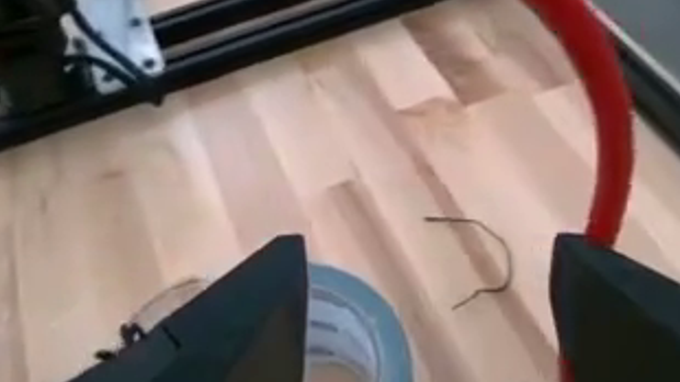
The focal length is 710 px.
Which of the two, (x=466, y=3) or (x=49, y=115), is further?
(x=466, y=3)

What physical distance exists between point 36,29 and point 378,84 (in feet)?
0.76

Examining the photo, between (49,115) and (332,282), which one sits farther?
(49,115)

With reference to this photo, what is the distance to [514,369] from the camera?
366mm

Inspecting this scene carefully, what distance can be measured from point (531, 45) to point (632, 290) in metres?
0.47

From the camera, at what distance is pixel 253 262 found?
93 millimetres

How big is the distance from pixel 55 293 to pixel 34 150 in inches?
5.07

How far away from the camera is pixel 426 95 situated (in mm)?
498

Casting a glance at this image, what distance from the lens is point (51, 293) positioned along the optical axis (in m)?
0.43

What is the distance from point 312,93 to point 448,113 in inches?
3.95

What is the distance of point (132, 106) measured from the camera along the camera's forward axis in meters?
0.53

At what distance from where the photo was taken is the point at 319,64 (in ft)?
1.75

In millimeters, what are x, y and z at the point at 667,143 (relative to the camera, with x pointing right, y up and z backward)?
(210, 30, -444)

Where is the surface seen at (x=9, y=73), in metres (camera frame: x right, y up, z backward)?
(-0.222, 0.080, -0.480)

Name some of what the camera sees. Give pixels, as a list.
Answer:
- red strand [542,5]

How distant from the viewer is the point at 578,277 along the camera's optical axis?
9.4 centimetres

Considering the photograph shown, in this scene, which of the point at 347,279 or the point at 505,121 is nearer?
the point at 347,279

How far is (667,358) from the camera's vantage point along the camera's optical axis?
7.3 cm
